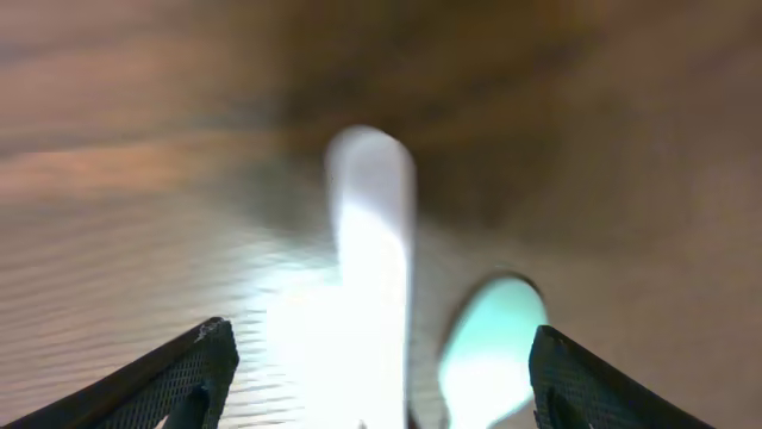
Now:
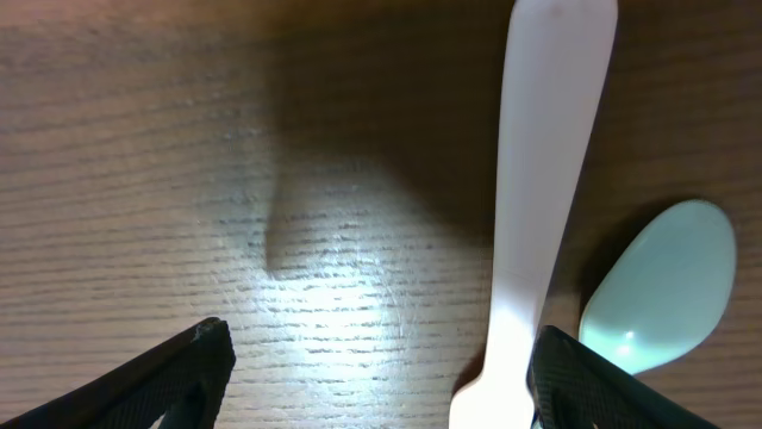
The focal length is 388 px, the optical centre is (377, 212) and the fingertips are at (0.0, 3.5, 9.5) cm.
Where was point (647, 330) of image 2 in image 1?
[493, 385]
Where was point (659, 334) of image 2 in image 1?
[502, 387]
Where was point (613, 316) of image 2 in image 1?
[464, 376]
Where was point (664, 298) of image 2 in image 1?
[500, 358]
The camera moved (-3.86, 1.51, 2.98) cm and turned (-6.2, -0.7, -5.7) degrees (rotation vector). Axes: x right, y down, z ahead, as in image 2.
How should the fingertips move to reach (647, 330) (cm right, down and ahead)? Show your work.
Same point in image 1: (493, 385)
Lens distortion: small
Corrected for the turn = (493, 385) rotated by (6.2, 0.7, 5.7) degrees = (478, 348)
Parallax in x = 478 - 647 = -169 px
Pixels from centre = 478 - 377 = 101 px
Depth = (focal length * move right - pixels from centre * move ahead) / parallax = (388 * (-3.86) - 101 * 2.98) / (-169) = (-1497.68 - 300.98) / (-169) = -1798.66 / (-169) = 10.6 cm
Right of the camera = (x - centre x) * depth / focal length = (647 - 377) * 10.6 / 388 = 7.4 cm
Down from the camera = (y - centre y) * depth / focal length = (330 - 212) * 10.6 / 388 = 3.2 cm
From the fingertips = (right, down, depth) - fingertips = (7.4, 3.2, 10.6) - (0.0, 3.5, 9.5) = (7.4, -0.3, 1.1) cm
Would closing now pinch that exact spot? no
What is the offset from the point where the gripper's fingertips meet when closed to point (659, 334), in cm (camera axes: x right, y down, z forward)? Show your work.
Same point in image 1: (502, 387)
Lens distortion: small
Corrected for the turn = (502, 387) rotated by (6.2, 0.7, 5.7) degrees = (486, 350)
Parallax in x = 486 - 659 = -173 px
Pixels from centre = 486 - 377 = 109 px
Depth = (focal length * move right - pixels from centre * move ahead) / parallax = (388 * (-3.86) - 109 * 2.98) / (-173) = (-1497.68 - 324.82) / (-173) = -1822.5 / (-173) = 10.5 cm
Right of the camera = (x - centre x) * depth / focal length = (659 - 377) * 10.5 / 388 = 7.6 cm
Down from the camera = (y - centre y) * depth / focal length = (334 - 212) * 10.5 / 388 = 3.3 cm
From the fingertips = (right, down, depth) - fingertips = (7.6, 3.3, 10.5) - (0.0, 3.5, 9.5) = (7.6, -0.2, 1.0) cm
Would closing now pinch that exact spot? no
